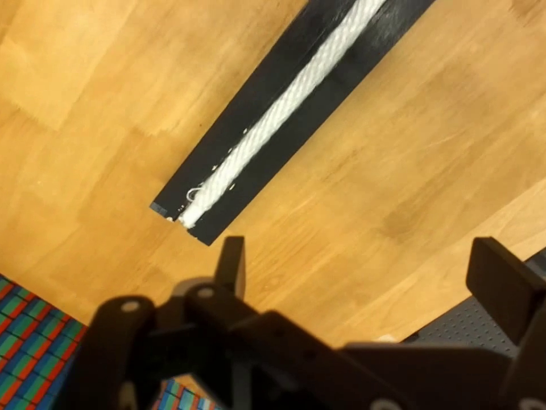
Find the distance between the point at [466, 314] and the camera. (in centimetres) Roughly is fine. 130 centimetres
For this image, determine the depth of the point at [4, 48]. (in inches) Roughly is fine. 15 inches
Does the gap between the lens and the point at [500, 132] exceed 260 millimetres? yes
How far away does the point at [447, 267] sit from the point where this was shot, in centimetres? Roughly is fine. 46 centimetres
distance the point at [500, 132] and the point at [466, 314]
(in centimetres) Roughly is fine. 108 centimetres
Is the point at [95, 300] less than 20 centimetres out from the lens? no
